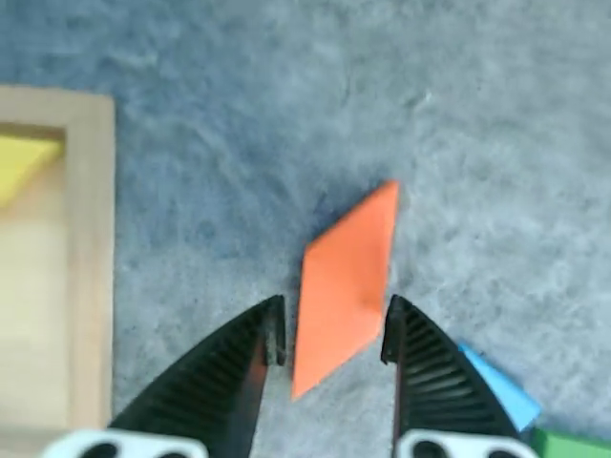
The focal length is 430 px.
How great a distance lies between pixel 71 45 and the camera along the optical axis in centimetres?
12.0

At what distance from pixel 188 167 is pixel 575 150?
11.8 centimetres

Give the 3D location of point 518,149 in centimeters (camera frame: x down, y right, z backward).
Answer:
(-2.4, 6.1, -13.2)

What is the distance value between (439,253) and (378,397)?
0.053 m

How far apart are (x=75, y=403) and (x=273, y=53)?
0.121m

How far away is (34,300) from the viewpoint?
0.131 metres

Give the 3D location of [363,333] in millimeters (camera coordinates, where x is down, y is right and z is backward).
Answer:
(33, 14, -135)

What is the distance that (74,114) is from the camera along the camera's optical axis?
0.382ft

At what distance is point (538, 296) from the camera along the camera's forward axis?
0.463 feet

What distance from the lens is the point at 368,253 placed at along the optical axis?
129 mm

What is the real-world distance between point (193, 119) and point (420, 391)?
94 mm

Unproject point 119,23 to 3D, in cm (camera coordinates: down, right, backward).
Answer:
(-5.7, -5.5, -12.0)

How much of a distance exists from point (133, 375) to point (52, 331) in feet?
0.091

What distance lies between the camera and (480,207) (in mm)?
134

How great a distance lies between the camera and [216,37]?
0.399 ft

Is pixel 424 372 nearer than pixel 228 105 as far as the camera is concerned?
Yes

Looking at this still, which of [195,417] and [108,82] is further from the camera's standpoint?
[108,82]

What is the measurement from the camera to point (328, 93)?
125mm

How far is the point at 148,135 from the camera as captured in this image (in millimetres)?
126

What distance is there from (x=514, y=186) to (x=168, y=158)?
10.5 cm
